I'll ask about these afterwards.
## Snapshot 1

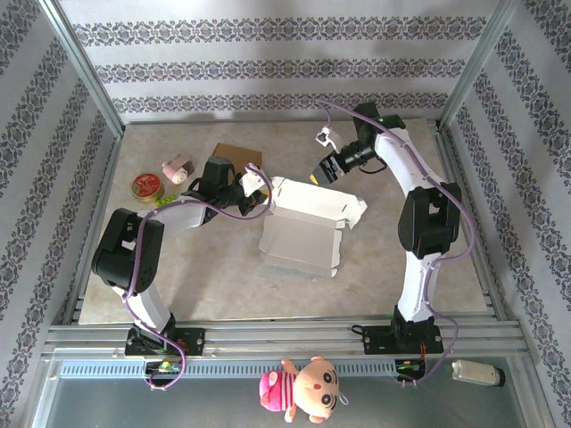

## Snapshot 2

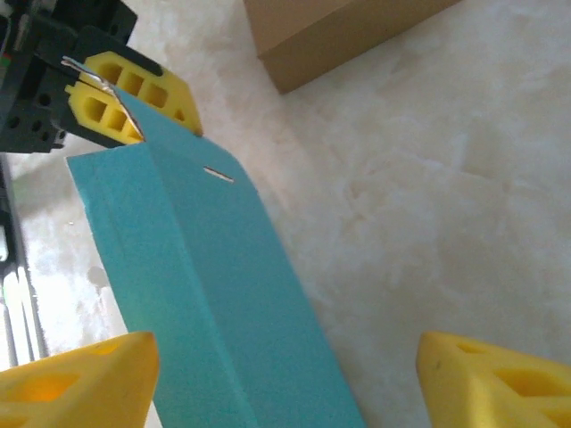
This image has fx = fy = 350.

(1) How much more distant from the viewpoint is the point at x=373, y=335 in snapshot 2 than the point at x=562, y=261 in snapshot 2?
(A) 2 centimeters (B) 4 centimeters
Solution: B
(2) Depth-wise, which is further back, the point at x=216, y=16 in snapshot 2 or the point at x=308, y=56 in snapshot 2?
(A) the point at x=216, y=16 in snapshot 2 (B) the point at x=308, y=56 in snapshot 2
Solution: A
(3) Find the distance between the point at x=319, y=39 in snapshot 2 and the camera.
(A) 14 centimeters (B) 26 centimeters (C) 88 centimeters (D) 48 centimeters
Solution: B
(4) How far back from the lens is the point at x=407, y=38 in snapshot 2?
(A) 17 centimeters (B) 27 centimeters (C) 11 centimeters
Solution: B
